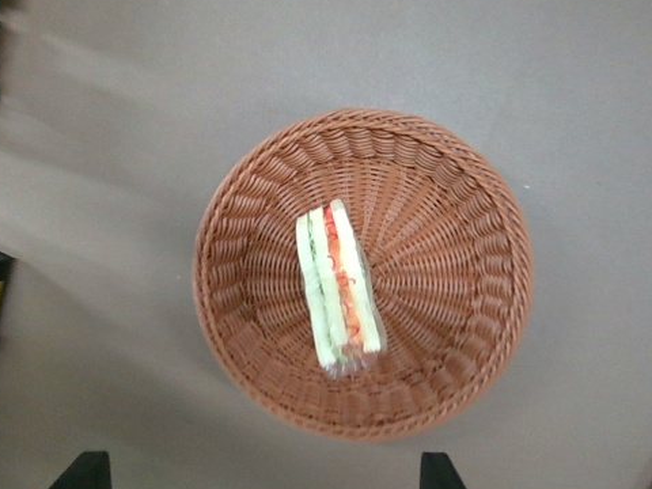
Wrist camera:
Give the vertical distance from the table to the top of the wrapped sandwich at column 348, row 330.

12.7 centimetres

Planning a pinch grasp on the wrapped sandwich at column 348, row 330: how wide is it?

5.2 centimetres

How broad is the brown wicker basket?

28.7 centimetres

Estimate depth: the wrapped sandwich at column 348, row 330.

40.0 centimetres

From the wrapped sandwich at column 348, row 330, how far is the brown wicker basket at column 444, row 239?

14.3 centimetres

